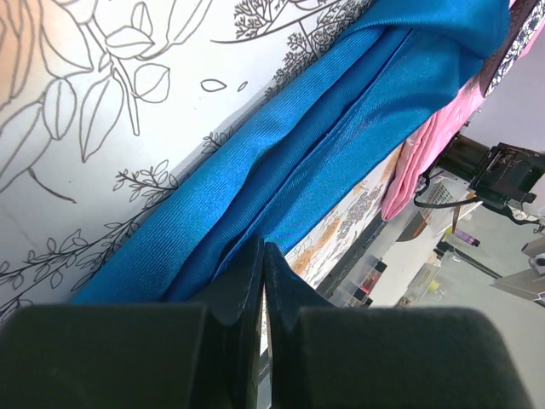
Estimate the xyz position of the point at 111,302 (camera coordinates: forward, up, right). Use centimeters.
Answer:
(8.7, -2.5, -4.0)

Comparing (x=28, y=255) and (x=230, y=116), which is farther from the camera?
(x=230, y=116)

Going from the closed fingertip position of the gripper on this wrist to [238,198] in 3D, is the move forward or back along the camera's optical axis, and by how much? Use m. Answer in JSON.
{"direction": "back", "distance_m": 0.038}

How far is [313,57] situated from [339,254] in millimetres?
271

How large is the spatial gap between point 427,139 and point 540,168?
0.926 feet

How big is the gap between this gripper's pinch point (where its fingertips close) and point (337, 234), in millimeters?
162

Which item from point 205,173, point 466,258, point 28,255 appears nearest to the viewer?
point 28,255

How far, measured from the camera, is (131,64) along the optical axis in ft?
0.211

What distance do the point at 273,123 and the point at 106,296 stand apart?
6.8cm

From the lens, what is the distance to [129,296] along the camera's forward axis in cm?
8.9

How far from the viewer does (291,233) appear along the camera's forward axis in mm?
152

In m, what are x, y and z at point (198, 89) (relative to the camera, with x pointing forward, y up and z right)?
(0.081, 0.029, -0.016)

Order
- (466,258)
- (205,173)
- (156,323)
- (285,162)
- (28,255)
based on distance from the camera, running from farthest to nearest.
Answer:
(466,258) > (285,162) > (205,173) > (28,255) > (156,323)

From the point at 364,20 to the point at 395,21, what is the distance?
0.013 meters

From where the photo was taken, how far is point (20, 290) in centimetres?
7.3

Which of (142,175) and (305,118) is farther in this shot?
(305,118)

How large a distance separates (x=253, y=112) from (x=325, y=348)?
0.279 feet

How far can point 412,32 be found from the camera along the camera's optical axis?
0.138 meters

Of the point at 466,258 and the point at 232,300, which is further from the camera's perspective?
the point at 466,258

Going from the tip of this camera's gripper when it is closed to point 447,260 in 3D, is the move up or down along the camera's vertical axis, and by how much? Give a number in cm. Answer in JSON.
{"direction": "down", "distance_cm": 42.3}

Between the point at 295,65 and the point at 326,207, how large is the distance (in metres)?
0.071

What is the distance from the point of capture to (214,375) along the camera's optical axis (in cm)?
4.0

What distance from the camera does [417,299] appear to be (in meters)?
2.572

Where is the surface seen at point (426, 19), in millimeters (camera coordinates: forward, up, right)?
(129, 73, 63)

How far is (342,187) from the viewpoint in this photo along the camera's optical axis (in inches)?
6.23

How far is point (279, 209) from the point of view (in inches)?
5.22

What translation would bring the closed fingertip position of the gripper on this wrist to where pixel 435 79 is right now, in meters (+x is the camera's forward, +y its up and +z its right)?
(0.009, 0.079, 0.083)
